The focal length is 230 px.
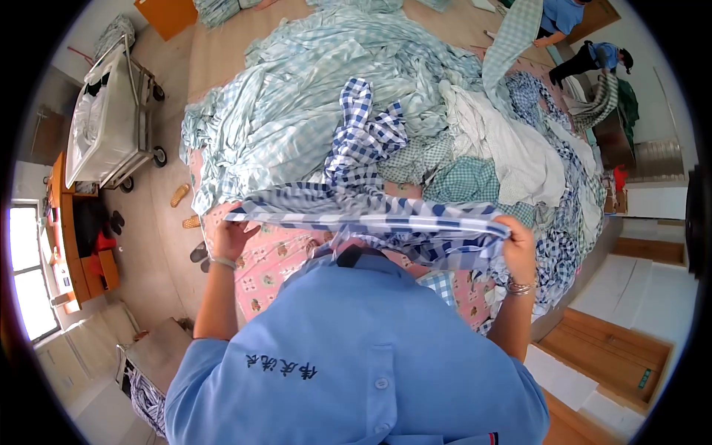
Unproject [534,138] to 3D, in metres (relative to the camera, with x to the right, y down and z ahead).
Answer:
(1.210, -0.578, 1.134)

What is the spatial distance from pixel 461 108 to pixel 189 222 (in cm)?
209.1

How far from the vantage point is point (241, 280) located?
124.8cm

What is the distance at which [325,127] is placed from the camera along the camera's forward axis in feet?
3.53

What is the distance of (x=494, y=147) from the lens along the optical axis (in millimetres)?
1177

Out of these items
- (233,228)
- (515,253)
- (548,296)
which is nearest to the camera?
(515,253)

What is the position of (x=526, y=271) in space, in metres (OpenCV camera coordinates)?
(0.262, 0.076, 0.279)

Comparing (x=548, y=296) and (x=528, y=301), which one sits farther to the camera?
(x=548, y=296)

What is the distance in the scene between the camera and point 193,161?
117.8 cm

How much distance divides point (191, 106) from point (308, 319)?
5.452ft

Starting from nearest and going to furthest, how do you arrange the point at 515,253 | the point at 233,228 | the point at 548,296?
the point at 515,253
the point at 233,228
the point at 548,296

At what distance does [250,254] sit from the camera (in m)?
1.26

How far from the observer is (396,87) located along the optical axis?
43.53 inches

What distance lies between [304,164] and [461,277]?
1.23 metres

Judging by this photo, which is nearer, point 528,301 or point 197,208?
point 528,301

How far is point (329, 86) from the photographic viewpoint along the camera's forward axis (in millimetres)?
1008

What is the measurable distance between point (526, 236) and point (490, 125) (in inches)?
48.49

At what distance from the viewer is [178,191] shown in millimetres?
1352

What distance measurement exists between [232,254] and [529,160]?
159.9 centimetres

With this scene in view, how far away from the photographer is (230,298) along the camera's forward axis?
0.41 m

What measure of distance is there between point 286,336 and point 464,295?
5.078 ft

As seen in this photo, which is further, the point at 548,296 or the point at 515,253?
the point at 548,296

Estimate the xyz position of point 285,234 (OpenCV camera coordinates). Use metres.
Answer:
(-0.430, 0.066, 1.293)
